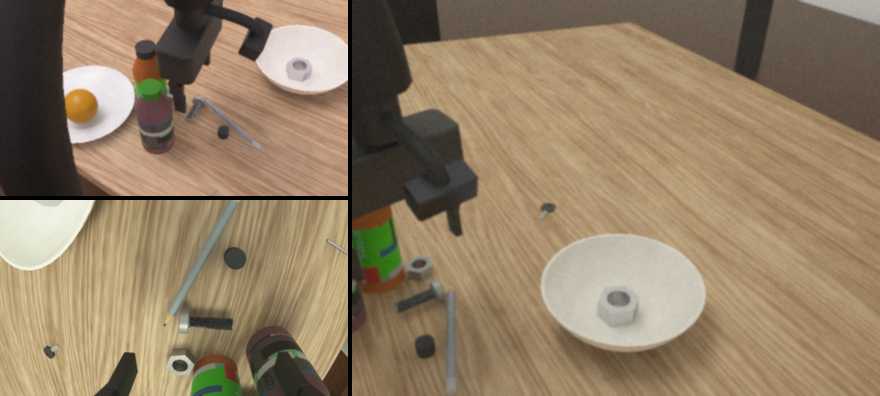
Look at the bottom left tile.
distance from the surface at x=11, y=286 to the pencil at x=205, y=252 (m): 0.263
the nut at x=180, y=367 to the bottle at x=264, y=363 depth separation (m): 0.061
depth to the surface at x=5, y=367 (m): 0.288
